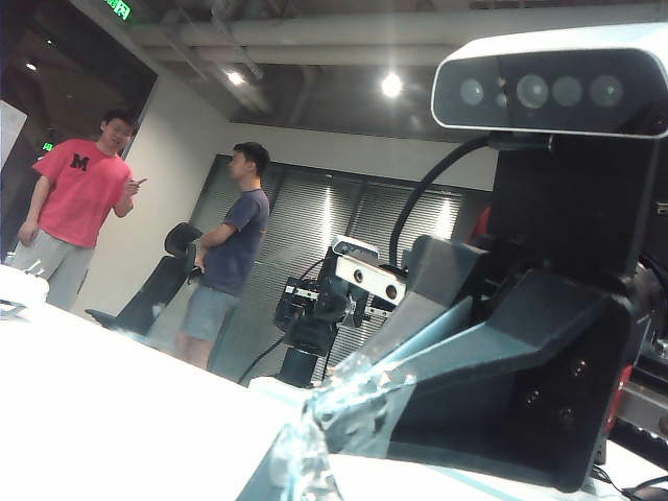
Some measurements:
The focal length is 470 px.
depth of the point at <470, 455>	142 mm.
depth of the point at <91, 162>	2426 mm.
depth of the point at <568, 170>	162 mm.
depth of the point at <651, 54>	118 mm.
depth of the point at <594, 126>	134 mm.
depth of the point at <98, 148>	2444 mm.
